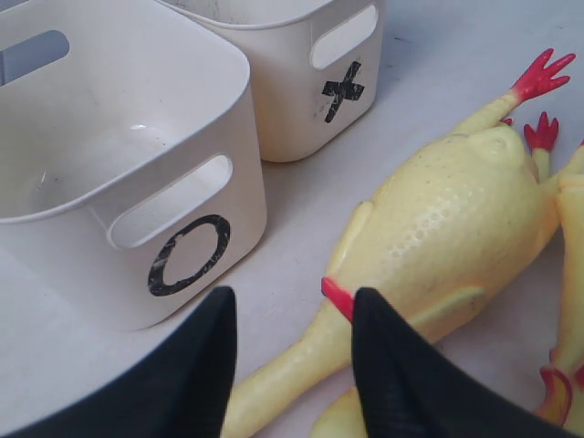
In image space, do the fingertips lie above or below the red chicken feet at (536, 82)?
below

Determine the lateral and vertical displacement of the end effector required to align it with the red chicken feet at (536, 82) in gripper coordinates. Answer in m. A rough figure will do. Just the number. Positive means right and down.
[0.16, -0.04]

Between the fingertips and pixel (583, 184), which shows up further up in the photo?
pixel (583, 184)

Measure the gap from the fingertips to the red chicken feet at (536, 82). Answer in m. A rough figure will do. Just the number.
0.26

